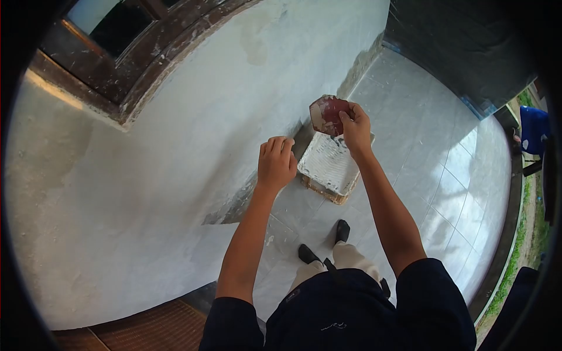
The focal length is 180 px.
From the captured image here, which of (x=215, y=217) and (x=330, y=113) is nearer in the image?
(x=330, y=113)

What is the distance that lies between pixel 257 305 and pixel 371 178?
52.98 inches

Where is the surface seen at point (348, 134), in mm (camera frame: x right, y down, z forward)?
(134, -90, 332)

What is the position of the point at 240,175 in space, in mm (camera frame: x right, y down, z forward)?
(-168, -17, 741)

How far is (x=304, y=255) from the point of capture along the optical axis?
122.0 centimetres

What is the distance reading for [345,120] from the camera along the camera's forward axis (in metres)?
0.347

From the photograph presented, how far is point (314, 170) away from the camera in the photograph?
873mm

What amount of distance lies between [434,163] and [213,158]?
173.1 cm

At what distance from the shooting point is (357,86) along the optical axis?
1425mm

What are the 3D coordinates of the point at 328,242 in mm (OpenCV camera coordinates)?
(346, 455, 1219)

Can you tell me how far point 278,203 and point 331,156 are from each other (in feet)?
2.109

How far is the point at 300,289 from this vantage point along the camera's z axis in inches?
17.89

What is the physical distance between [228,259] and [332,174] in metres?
0.677

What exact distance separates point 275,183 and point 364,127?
0.230 meters

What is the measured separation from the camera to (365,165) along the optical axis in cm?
32.4

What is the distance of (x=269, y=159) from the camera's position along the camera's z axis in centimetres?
40.8

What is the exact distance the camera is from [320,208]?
1.300 meters

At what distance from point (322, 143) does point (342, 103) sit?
21.46 inches

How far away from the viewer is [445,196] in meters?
1.087
